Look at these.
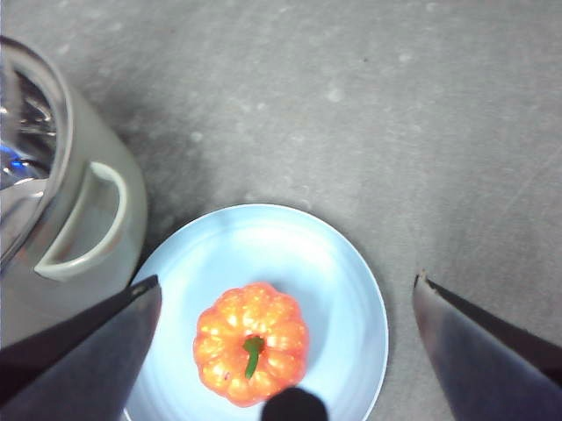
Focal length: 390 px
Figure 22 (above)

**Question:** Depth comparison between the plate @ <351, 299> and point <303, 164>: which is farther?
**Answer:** Point <303, 164> sits farther back.

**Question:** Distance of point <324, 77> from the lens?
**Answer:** About 413 millimeters.

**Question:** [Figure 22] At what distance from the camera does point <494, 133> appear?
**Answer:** Approximately 371 millimeters.

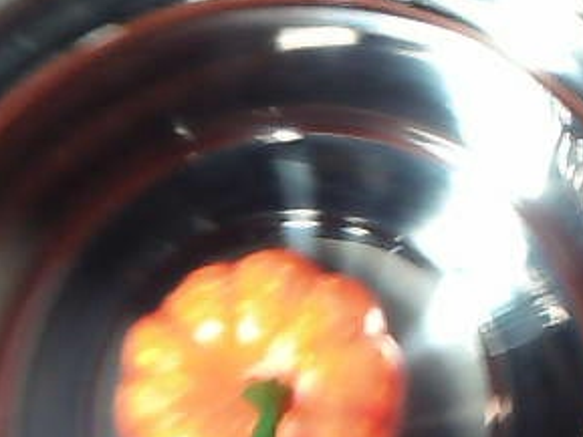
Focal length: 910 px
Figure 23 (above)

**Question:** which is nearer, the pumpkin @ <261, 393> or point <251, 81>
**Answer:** The pumpkin @ <261, 393> is closer.

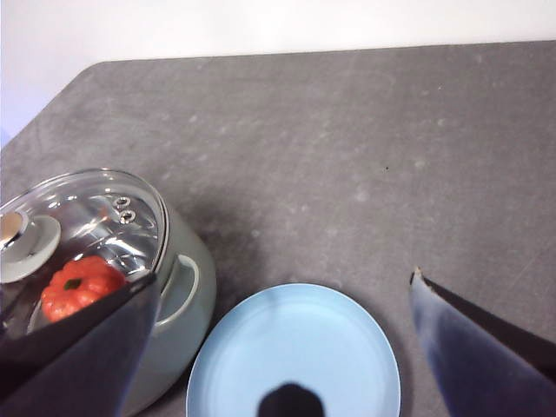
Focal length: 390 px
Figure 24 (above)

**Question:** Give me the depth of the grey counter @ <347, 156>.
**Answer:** Approximately 549 millimeters.

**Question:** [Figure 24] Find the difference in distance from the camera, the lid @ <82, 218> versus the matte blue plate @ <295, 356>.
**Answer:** My estimate is 62 millimeters.

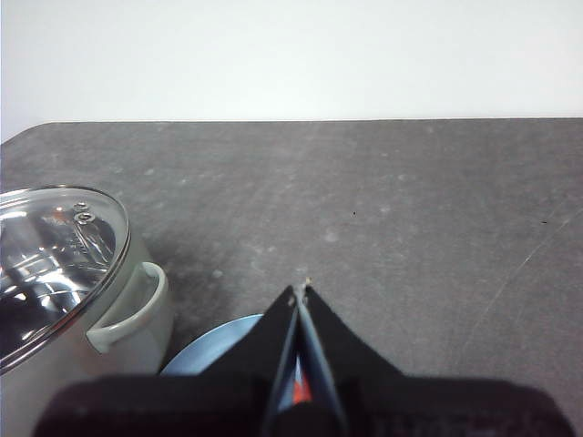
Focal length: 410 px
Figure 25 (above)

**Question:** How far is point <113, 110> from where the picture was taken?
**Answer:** Approximately 889 millimeters.

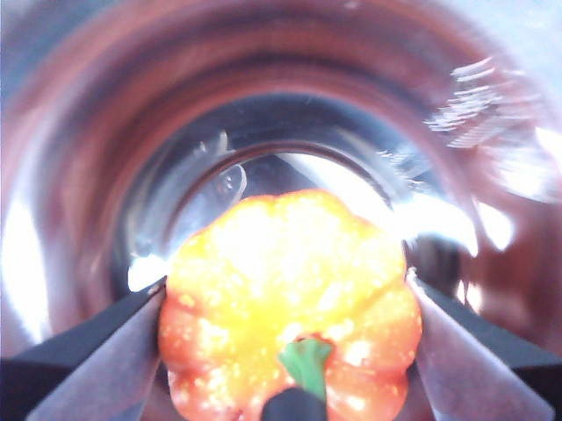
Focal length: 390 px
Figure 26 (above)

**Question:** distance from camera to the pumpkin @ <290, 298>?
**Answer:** It's about 96 millimeters away.

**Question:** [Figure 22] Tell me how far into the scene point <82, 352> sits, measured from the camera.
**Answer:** About 73 millimeters from the camera.

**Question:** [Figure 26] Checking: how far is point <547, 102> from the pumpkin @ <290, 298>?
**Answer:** About 116 millimeters.

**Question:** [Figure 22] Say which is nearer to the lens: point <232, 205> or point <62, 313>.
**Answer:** I'd say point <62, 313>.

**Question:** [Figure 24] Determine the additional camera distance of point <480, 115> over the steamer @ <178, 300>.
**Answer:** by 183 millimeters

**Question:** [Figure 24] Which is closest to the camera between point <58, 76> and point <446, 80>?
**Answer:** It's point <446, 80>.

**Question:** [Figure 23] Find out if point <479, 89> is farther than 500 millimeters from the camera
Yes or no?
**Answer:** no

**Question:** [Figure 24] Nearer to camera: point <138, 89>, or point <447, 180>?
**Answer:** It's point <447, 180>.

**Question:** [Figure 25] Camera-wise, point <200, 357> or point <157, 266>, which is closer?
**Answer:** Point <157, 266> is in front.

